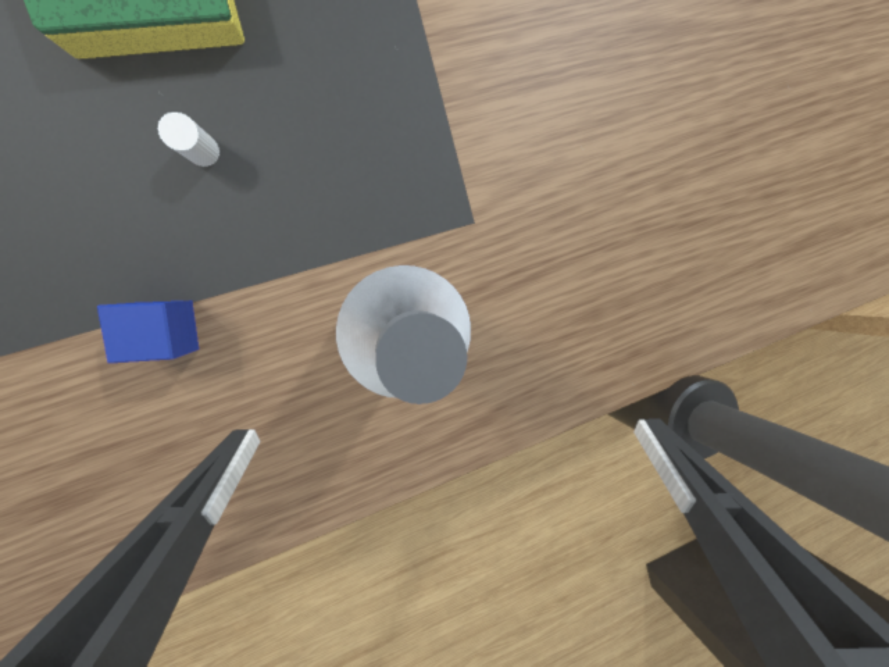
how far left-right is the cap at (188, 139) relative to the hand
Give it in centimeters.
16.7 centimeters to the left, roughly.
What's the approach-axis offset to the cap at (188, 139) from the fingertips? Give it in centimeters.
20.4 centimeters more.
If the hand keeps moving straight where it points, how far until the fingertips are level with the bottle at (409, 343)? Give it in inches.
Roughly 1.3 inches ahead of the tips.
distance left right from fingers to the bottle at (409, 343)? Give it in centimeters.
My estimate is 1.1 centimeters to the left.
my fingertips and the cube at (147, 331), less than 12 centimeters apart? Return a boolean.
False
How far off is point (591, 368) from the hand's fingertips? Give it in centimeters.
The gap is 30.3 centimeters.
